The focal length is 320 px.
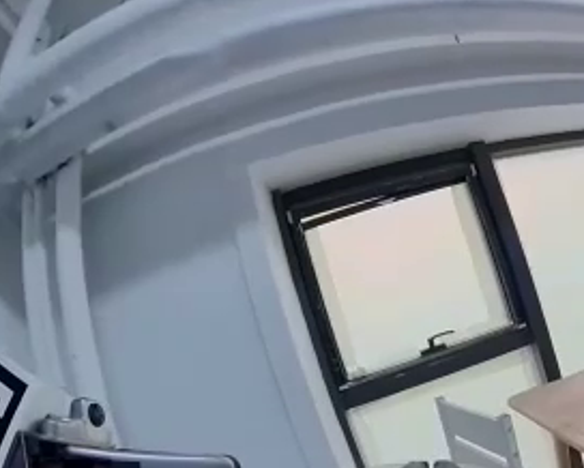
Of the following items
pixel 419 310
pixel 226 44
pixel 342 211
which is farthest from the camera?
pixel 342 211

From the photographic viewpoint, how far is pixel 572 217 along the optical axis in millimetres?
1194

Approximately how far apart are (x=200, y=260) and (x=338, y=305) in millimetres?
580

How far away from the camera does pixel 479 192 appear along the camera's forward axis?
129.5 cm

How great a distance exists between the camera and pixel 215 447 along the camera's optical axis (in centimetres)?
100.2

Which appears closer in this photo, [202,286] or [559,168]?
[202,286]

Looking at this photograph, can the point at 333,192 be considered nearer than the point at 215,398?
No

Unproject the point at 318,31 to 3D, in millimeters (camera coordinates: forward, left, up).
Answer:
(973, -39, 611)

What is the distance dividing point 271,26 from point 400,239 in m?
0.93

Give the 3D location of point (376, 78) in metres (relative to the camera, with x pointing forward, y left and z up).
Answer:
(1.236, -0.286, 0.614)

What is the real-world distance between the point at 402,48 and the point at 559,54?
75.9 centimetres

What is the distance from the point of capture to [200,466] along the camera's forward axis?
0.16m

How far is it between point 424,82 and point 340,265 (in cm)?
82.3

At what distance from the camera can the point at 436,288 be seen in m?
1.29

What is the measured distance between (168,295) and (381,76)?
1.11 m

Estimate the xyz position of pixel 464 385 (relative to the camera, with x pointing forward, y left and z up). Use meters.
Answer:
(1.105, -0.680, -0.622)

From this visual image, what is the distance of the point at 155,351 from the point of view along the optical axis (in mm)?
1151

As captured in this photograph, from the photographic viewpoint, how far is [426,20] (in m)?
0.93

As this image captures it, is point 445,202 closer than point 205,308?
No

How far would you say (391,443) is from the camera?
3.654ft

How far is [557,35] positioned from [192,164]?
1477 mm

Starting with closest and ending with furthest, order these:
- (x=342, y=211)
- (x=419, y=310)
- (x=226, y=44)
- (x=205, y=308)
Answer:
1. (x=226, y=44)
2. (x=205, y=308)
3. (x=419, y=310)
4. (x=342, y=211)

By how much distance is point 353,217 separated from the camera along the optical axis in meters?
1.45
